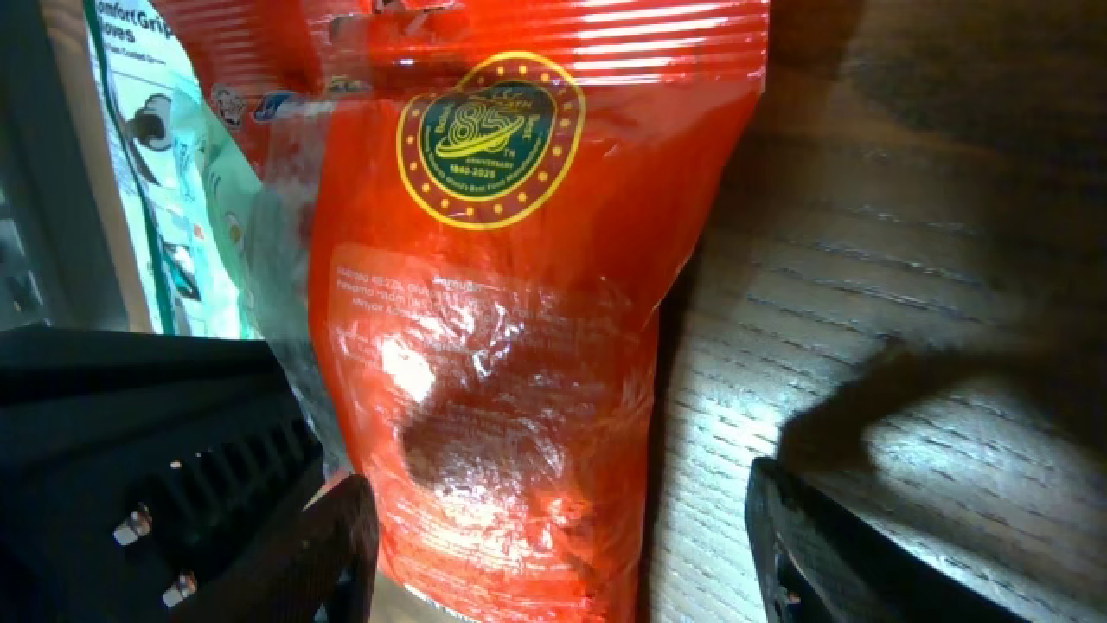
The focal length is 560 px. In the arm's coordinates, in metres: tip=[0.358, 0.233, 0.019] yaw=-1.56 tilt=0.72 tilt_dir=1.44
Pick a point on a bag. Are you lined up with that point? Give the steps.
Bag: pixel (540, 120)
Spot straight below the gripper: (564, 501)
Offset right in the image ≈ -0.008 m
Offset up in the image ≈ 0.063 m
Image right, in the arm's axes = (cos(yaw), sin(yaw)) = (cos(-1.56), sin(-1.56)) = (0.011, -1.000)
Image up, in the arm's axes = (-sin(yaw), cos(yaw)) = (1.000, 0.011)
Move = offset right × image right + offset up × image up = -0.008 × (0.011, -1.000) + 0.063 × (1.000, 0.011) = (0.063, 0.009) m
Target = tip + move = (0.358, 0.233) + (0.063, 0.009) = (0.421, 0.242) m
Length of the move = √(0.063² + 0.009²) = 0.064 m
Lined up (within 0.02 m)? 0.064 ≥ 0.02, so no
